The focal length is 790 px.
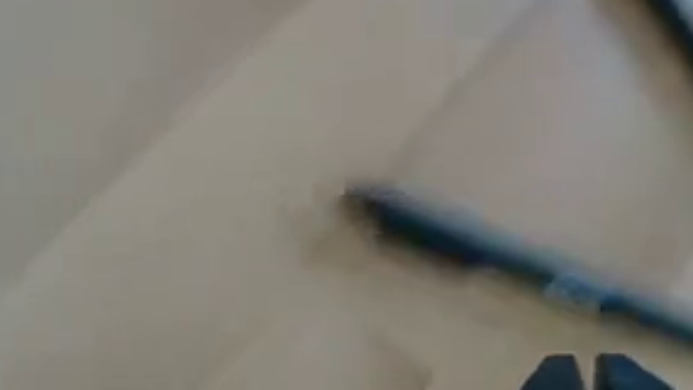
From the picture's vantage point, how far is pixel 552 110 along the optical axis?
0.788 feet

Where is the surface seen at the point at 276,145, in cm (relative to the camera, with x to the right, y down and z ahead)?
(-1.7, -1.3, 21.6)

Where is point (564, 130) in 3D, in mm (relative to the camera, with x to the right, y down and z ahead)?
(68, -20, 240)

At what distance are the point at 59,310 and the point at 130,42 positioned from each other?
6.8 cm

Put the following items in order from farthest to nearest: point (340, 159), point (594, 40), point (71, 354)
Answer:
point (594, 40) → point (340, 159) → point (71, 354)

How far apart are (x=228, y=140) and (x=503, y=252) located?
0.08 m

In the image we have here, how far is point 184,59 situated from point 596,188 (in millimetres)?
125

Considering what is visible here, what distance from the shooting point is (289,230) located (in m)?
0.21

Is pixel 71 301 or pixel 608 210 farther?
pixel 608 210

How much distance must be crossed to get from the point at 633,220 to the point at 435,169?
69 mm

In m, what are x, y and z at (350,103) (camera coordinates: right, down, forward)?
(0.002, -0.025, 0.224)

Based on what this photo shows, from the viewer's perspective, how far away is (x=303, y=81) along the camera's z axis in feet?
0.73

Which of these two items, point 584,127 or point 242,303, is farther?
point 584,127

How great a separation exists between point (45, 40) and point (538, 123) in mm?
133

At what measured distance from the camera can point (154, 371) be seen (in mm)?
198

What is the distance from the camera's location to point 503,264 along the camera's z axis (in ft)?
0.74

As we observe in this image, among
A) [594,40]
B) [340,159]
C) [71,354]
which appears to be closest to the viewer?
[71,354]

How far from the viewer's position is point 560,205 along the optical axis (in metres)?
0.23

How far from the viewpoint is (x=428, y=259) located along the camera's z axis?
0.724ft

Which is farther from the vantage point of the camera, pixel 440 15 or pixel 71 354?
pixel 440 15

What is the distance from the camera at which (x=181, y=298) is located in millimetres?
203

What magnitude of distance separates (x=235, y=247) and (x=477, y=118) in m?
0.08

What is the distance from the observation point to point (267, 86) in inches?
8.61
